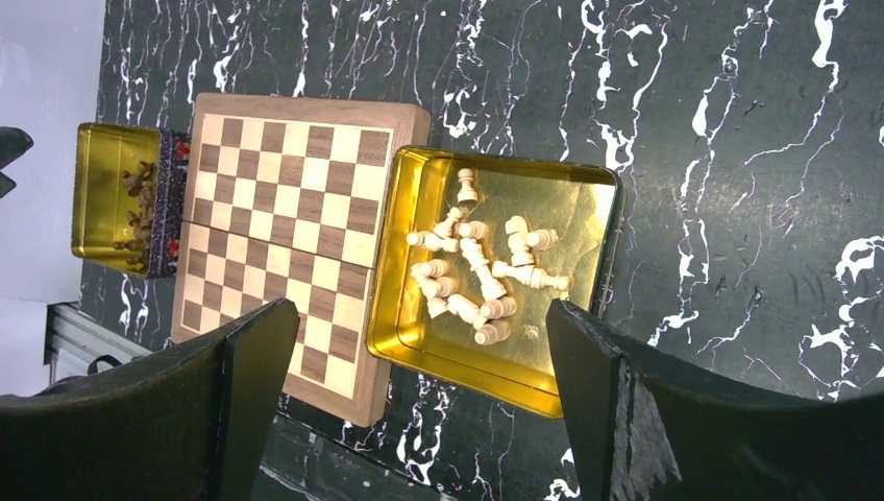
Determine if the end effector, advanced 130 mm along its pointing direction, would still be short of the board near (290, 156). yep
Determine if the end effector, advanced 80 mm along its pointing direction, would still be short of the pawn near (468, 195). yep
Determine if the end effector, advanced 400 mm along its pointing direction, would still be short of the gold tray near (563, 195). nope
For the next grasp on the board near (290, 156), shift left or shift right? left
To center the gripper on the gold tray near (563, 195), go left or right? right
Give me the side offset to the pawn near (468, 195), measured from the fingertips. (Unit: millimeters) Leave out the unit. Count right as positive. 31
